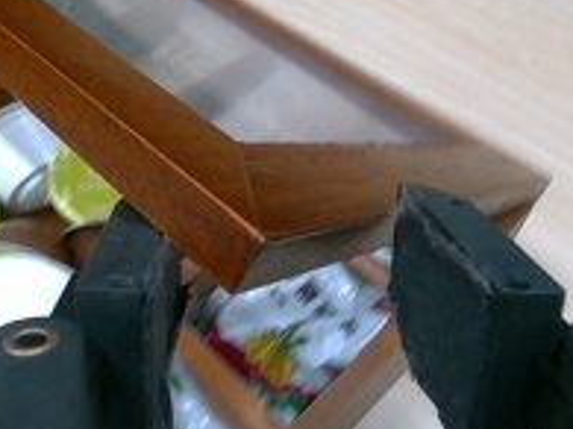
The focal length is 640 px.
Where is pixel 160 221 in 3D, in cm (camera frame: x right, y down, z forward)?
(-1.6, 0.1, 8.0)

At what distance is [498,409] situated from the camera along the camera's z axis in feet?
0.246

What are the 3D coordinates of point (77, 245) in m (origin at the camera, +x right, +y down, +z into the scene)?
(-0.075, 0.011, 0.226)

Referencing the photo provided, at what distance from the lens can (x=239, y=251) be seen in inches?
2.92

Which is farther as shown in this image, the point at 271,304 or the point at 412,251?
the point at 271,304

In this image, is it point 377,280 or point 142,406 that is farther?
point 377,280

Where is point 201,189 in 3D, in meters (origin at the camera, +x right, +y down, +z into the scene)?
(-0.010, -0.003, 0.075)

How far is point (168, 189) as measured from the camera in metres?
0.078

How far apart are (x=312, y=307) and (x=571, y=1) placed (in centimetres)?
32.0

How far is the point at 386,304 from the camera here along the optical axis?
0.692 feet

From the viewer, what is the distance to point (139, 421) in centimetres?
7.1

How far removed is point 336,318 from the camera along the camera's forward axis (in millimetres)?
216

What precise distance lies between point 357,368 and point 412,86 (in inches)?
8.13

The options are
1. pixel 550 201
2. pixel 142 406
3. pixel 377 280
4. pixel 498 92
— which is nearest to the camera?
pixel 142 406

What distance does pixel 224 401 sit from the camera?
0.617 ft

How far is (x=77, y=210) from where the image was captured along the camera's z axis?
237mm

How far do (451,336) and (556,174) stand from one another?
272 millimetres

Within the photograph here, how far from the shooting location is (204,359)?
0.194m

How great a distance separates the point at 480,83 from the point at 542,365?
31.5cm

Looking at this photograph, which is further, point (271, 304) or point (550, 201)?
point (550, 201)

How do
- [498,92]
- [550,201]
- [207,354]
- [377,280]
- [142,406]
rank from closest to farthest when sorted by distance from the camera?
[142,406], [207,354], [377,280], [550,201], [498,92]

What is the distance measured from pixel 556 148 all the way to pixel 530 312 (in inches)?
11.46

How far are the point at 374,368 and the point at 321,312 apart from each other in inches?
1.15
